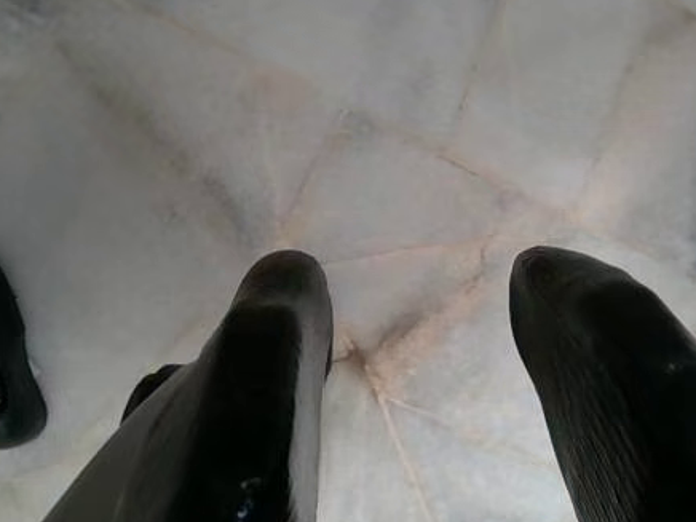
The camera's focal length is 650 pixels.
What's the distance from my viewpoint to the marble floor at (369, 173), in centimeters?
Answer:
62.7 centimeters
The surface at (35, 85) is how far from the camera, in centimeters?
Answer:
62.2 centimeters
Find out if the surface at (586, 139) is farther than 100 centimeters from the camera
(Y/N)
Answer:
N
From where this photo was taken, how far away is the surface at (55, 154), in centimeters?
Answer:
62.2 centimeters
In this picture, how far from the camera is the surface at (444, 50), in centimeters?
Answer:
62.7 centimeters
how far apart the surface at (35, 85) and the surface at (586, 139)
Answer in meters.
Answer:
0.545 meters
